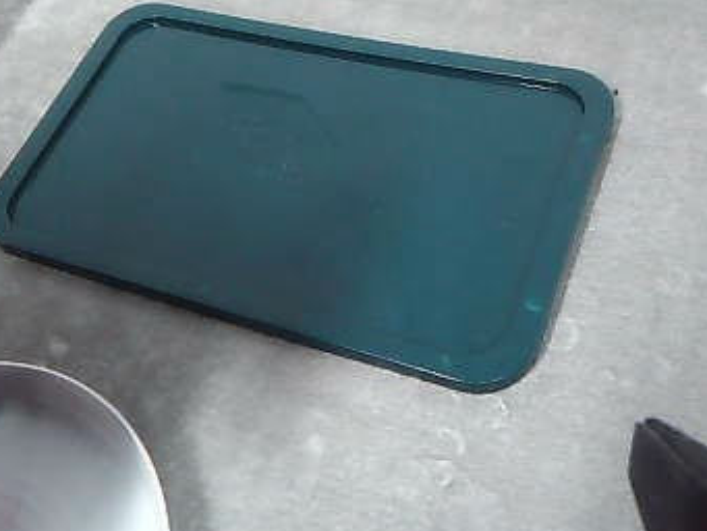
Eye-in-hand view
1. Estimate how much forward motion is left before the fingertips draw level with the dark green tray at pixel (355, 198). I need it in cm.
28.6
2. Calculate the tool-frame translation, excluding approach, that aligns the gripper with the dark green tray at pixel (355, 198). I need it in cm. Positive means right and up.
(+3.0, -6.5)
